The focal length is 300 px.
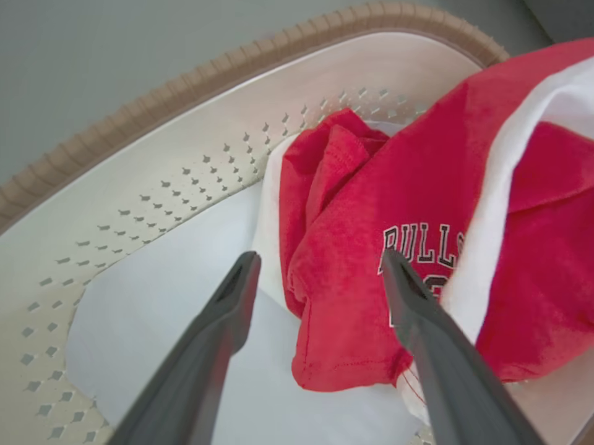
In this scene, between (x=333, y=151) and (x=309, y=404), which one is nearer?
(x=333, y=151)

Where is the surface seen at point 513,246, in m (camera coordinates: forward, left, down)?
(0.134, -0.102, 0.011)

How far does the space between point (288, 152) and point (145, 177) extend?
0.265 feet

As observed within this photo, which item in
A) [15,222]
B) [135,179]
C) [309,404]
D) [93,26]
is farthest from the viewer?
[93,26]

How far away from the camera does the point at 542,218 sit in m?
0.13

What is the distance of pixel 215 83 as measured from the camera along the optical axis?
0.458 ft

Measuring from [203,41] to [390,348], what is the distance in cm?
30.9

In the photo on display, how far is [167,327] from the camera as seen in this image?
200 millimetres

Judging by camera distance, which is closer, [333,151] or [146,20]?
[333,151]

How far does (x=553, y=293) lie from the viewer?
0.13m

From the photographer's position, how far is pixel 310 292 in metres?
0.15

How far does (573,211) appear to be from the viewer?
0.393 feet

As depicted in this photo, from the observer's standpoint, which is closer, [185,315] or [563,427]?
[563,427]

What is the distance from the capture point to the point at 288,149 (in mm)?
191

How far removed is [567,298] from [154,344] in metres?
0.23

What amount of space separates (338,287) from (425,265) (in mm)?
44

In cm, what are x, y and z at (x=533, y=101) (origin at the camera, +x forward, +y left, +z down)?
(9.6, -8.0, -4.1)

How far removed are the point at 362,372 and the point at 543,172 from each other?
126mm

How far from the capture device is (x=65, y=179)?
0.13 meters

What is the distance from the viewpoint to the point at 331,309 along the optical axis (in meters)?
0.15

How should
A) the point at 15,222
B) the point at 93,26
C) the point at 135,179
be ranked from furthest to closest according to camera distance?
the point at 93,26
the point at 135,179
the point at 15,222

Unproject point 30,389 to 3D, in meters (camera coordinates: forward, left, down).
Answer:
(0.146, 0.132, 0.082)

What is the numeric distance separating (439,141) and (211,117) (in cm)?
11.0
